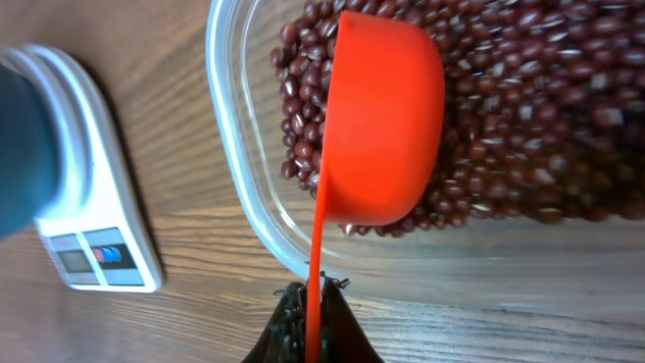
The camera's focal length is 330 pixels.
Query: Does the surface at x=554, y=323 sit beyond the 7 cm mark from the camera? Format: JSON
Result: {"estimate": true}
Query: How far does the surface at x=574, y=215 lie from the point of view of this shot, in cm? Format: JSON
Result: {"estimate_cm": 9.6}
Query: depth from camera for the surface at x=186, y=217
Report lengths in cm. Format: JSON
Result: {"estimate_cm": 25.1}
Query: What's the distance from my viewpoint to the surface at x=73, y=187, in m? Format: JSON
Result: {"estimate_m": 0.253}
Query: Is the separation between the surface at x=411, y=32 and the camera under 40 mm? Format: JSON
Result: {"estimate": false}
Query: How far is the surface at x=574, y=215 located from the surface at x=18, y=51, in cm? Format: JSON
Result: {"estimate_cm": 35.5}
